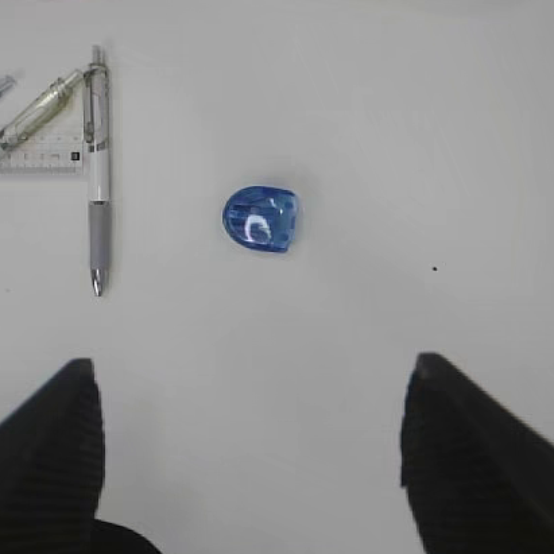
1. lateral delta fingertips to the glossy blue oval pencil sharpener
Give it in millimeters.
10 right
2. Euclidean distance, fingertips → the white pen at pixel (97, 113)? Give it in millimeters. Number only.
304
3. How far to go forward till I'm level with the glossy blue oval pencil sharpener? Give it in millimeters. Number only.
242
